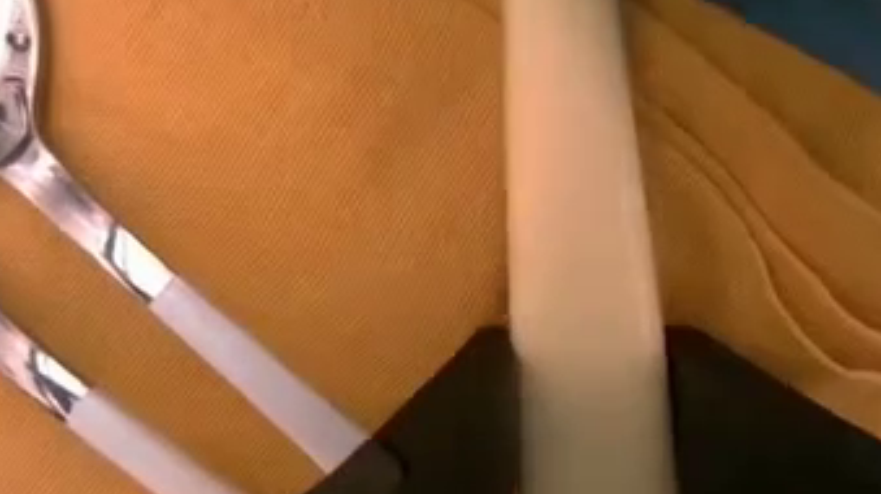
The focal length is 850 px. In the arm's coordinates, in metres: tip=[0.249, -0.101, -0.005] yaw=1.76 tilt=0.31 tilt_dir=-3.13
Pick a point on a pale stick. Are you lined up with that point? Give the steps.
Pale stick: pixel (573, 123)
Going straight down, the gripper lands at: (581, 355)
Gap right in the picture ≈ -0.003 m
Gap up in the picture ≈ 0.029 m
Picture right, in the arm's axes = (cos(yaw), sin(yaw)) = (cos(1.76), sin(1.76)) = (-0.188, 0.982)
Picture up, in the arm's axes = (-sin(yaw), cos(yaw)) = (-0.982, -0.188)
Move = gap right * picture right + gap up * picture up = -0.003 * (-0.188, 0.982) + 0.029 * (-0.982, -0.188) = (-0.028, -0.008) m
New position = tip + move = (0.249, -0.101) + (-0.028, -0.008) = (0.221, -0.109) m
Length of the move = sqrt((-0.028)^2 + (-0.008)^2) = 0.029 m
Lined up (within 0.02 m)? 0.029 >= 0.02, so no
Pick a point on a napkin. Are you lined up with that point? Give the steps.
Napkin: pixel (318, 123)
Going straight down, the gripper lands at: (581, 355)
Gap right in the picture ≈ -0.033 m
Gap up in the picture ≈ 0.030 m
Picture right, in the arm's axes = (cos(yaw), sin(yaw)) = (cos(1.76), sin(1.76)) = (-0.188, 0.982)
Picture up, in the arm's axes = (-sin(yaw), cos(yaw)) = (-0.982, -0.188)
Move = gap right * picture right + gap up * picture up = -0.033 * (-0.188, 0.982) + 0.030 * (-0.982, -0.188) = (-0.023, -0.038) m
New position = tip + move = (0.249, -0.101) + (-0.023, -0.038) = (0.226, -0.139) m
Length of the move = sqrt((-0.023)^2 + (-0.038)^2) = 0.044 m
Lined up (within 0.02 m)? 0.044 >= 0.02, so no
